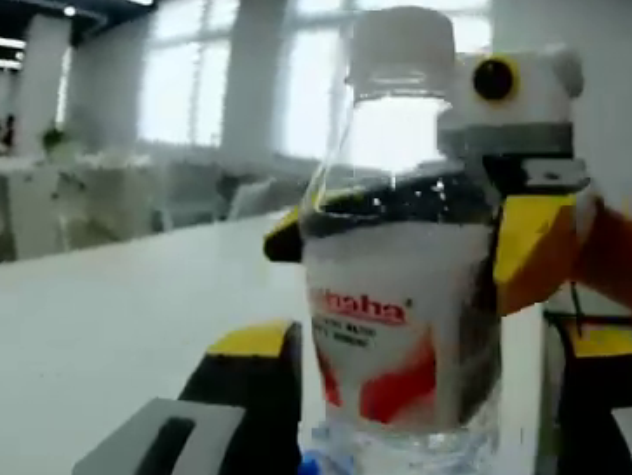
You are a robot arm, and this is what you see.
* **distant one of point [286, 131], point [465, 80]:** Point [286, 131]
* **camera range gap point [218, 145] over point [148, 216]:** 0.57 metres
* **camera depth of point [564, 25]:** 1.70 metres
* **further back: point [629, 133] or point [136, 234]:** Point [136, 234]
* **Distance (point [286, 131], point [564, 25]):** 2.28 metres
